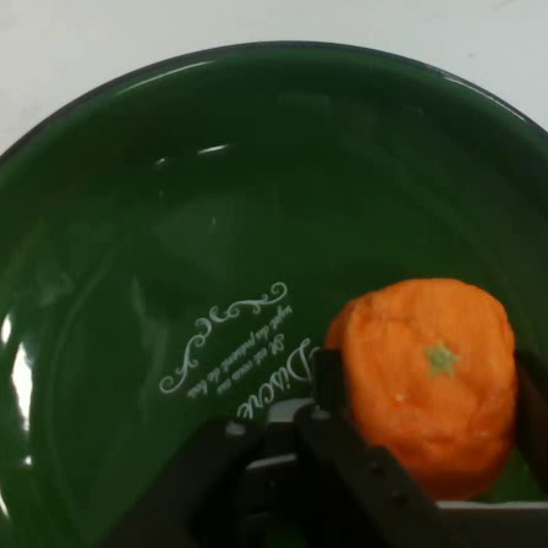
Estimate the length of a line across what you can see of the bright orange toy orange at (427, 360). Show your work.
Actual size: about 5.3 cm
Edge pixels: (399, 281), (475, 495)
Size in pixels = sqrt((475 - 399)^2 + (495 - 281)^2) = 227 px
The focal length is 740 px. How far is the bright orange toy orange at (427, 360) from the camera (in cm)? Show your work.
Depth = focal length * actual size / size in pixels = 740 * 5.3 / 227 = 17.3 cm
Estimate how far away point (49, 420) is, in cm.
22.8
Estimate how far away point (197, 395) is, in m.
0.23
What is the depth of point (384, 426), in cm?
16.0
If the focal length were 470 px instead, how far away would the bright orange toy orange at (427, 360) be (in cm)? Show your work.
Depth = focal length * actual size / size in pixels = 470 * 5.3 / 227 = 11.0 cm
